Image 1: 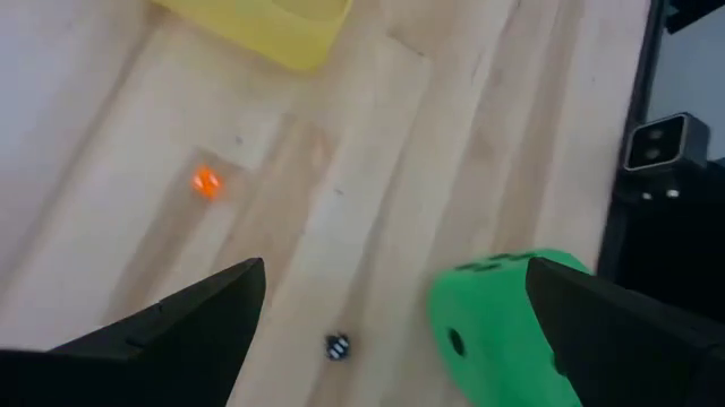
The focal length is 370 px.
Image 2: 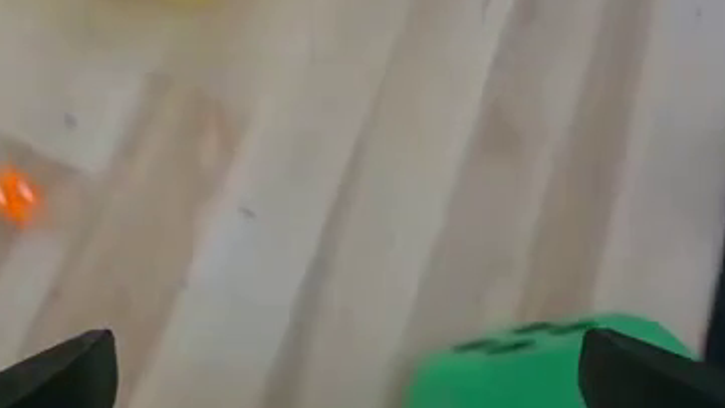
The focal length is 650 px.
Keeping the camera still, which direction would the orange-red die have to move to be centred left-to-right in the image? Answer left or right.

Right

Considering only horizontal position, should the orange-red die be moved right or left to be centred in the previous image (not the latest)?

Right

